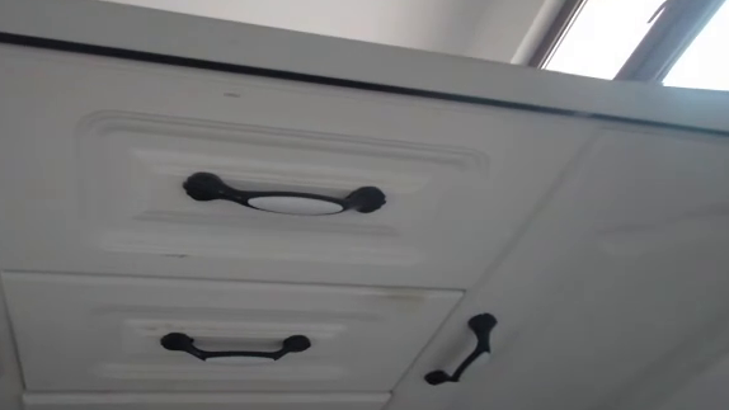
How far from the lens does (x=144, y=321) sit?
293 millimetres

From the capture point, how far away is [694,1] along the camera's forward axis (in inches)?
68.50

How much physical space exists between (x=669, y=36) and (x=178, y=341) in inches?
83.46

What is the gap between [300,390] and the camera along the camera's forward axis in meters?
0.421

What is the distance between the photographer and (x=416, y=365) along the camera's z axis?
45.2 cm

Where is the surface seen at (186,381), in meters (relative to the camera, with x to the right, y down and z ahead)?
(-0.176, 0.241, 0.355)

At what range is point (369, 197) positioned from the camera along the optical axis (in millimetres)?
285

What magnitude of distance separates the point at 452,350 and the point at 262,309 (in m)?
0.227

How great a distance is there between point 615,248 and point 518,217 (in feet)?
0.372

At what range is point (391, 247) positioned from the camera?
1.101ft

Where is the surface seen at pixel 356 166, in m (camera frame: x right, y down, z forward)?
(-0.008, -0.034, 0.273)

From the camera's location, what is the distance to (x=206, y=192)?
0.759 ft

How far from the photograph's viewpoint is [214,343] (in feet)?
1.098

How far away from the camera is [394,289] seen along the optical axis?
0.372 metres

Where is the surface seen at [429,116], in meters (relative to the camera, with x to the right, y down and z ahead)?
(0.035, -0.072, 0.272)
